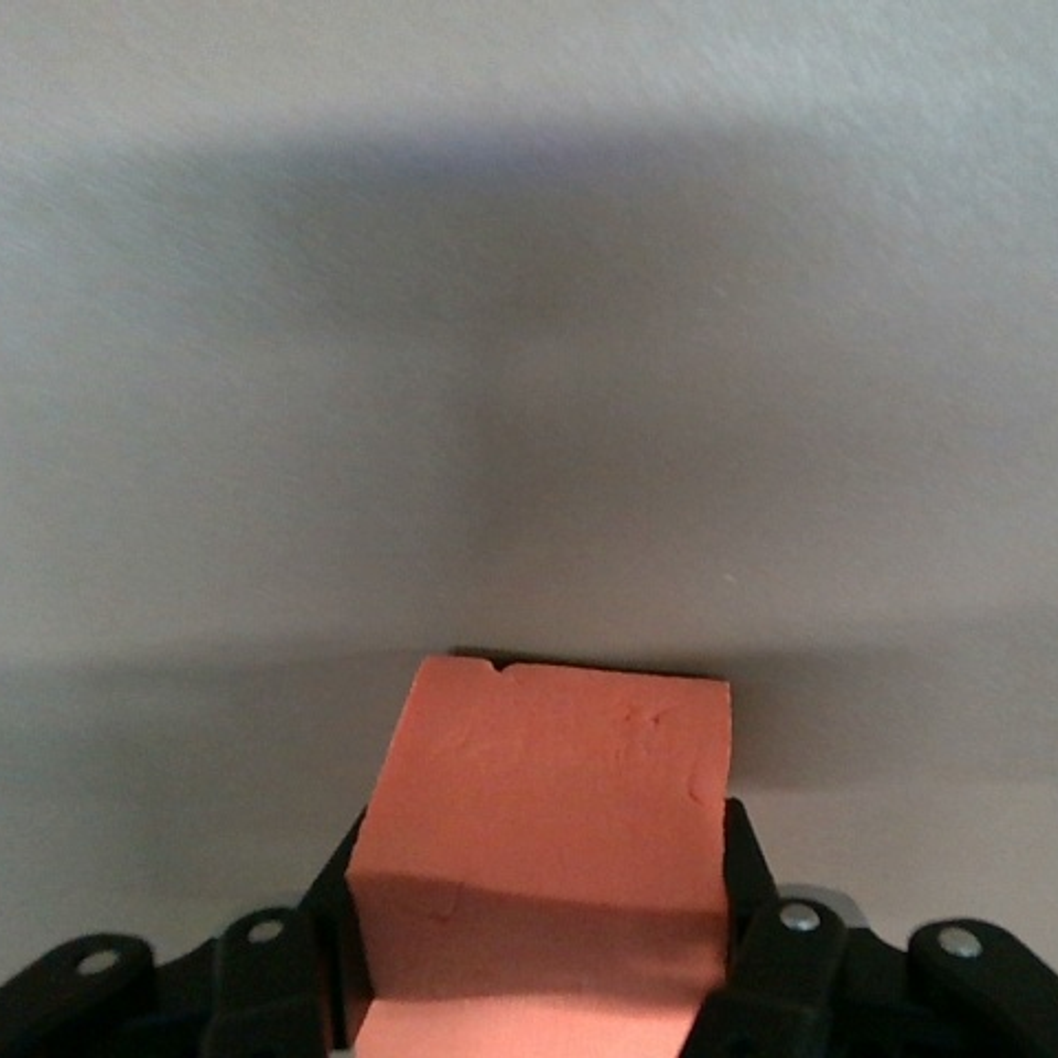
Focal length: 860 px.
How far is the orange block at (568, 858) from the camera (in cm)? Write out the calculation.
Real size ≈ 5.4 cm
Edge pixels: (353, 856), (721, 861)
Size in pixels = sqrt((721 - 353)^2 + (861 - 856)^2) = 368 px
Depth = focal length * real size / size in pixels = 860 * 5.4 / 368 = 12.6 cm
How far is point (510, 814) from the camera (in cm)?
13.2
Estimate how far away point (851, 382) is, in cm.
13.8
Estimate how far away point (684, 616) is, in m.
0.156
